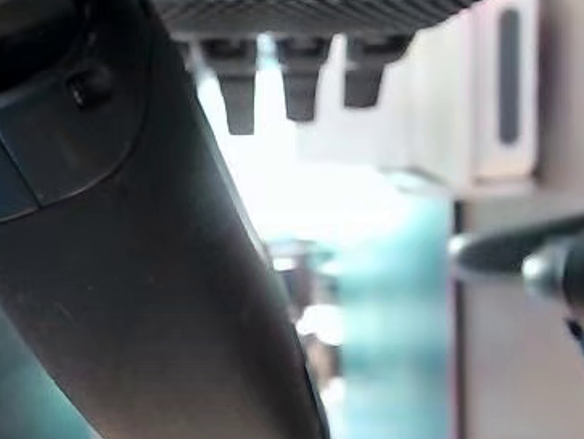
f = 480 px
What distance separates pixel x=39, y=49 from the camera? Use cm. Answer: about 5.0 centimetres
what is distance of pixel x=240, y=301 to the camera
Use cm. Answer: about 6.4 centimetres
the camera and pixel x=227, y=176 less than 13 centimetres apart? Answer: yep
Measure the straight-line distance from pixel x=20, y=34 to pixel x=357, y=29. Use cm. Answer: about 5.8 centimetres
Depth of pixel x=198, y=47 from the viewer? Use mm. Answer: about 124 millimetres
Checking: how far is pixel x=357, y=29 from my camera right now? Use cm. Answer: about 8.7 centimetres
